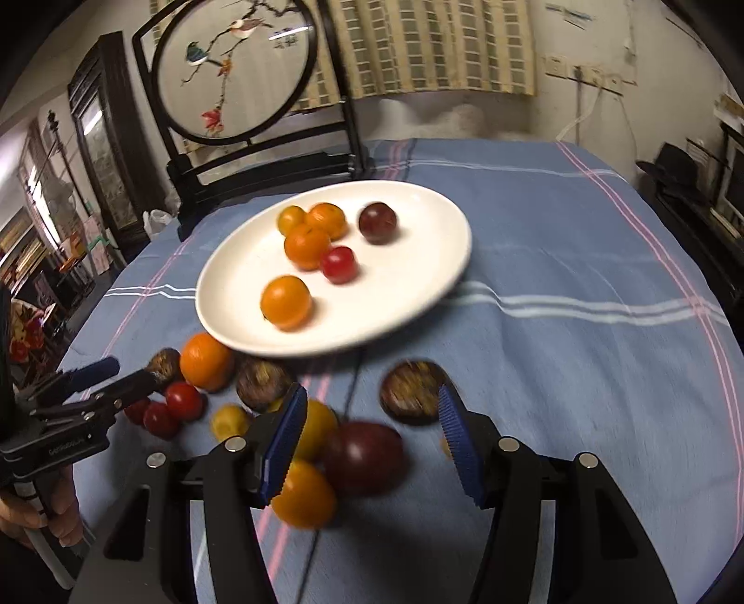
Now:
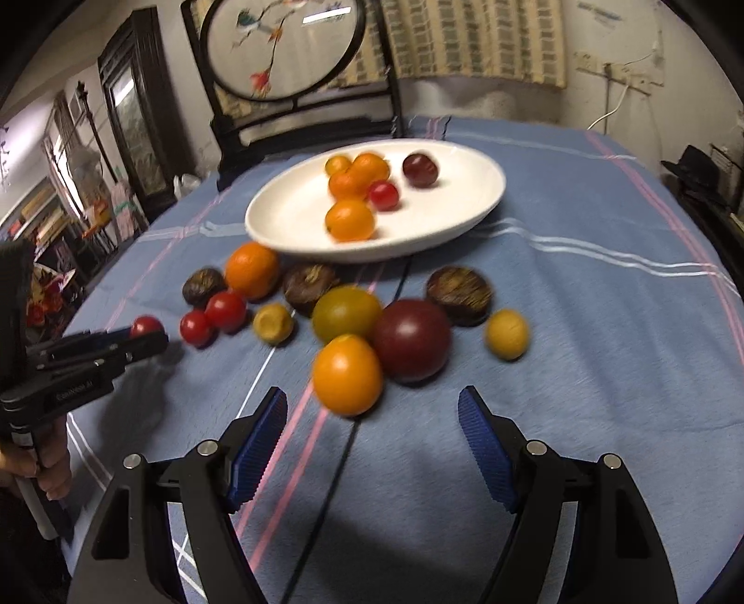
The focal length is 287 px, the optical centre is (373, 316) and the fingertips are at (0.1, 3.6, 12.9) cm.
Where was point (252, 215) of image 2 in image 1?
[202, 292]
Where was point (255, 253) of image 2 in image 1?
[206, 347]
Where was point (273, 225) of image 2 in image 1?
[225, 305]
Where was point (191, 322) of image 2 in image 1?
[155, 416]
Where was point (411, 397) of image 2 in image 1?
[367, 507]
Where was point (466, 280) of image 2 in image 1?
[422, 382]
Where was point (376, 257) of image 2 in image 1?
[327, 352]
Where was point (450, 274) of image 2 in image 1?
[405, 374]
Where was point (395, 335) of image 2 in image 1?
[345, 456]
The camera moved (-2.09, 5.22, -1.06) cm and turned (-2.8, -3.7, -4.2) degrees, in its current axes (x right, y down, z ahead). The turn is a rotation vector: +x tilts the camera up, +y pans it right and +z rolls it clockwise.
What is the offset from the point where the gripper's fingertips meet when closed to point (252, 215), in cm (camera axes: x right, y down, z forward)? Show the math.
In image 1: (202, 292)
Lens distortion: too large to triangulate
Depth ≈ 25.1 cm
Right of the camera ≈ -11.9 cm
Down from the camera ≈ -9.9 cm
Offset = (right, down, depth) - fingertips = (-11.9, -9.9, 25.1) - (0.1, 3.6, 12.9) = (-12.0, -13.5, 12.2) cm
Between the fingers? no
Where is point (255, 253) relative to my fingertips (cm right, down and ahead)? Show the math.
In image 1: (206, 347)
Lens distortion: too large to triangulate
Depth ≈ 19.7 cm
Right of the camera ≈ -8.8 cm
Down from the camera ≈ -4.7 cm
Offset = (right, down, depth) - fingertips = (-8.8, -4.7, 19.7) - (0.1, 3.6, 12.9) = (-8.9, -8.3, 6.8) cm
Between the fingers? no
